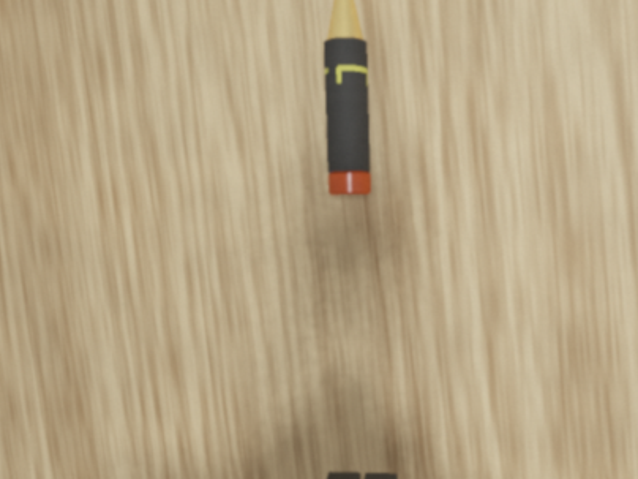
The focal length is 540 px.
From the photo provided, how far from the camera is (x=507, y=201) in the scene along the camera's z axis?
21.7cm

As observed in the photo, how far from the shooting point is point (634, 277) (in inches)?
7.93

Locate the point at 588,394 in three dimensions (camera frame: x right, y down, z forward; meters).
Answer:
(0.113, 0.065, 0.211)

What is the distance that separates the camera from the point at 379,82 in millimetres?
232

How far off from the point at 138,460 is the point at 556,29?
286 mm

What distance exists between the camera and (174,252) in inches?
10.79

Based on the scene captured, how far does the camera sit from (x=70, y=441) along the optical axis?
0.306 meters

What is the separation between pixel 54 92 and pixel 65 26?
3.3cm

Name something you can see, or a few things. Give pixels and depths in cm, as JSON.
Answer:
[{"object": "marker", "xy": [346, 95], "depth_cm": 21.9}]

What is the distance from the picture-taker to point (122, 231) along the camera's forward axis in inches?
11.15

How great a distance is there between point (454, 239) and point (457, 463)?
10.1cm

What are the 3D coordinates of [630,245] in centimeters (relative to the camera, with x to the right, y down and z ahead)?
(12.5, 0.3, 20.1)

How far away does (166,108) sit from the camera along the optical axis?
26.9 centimetres

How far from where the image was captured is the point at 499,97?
0.214m
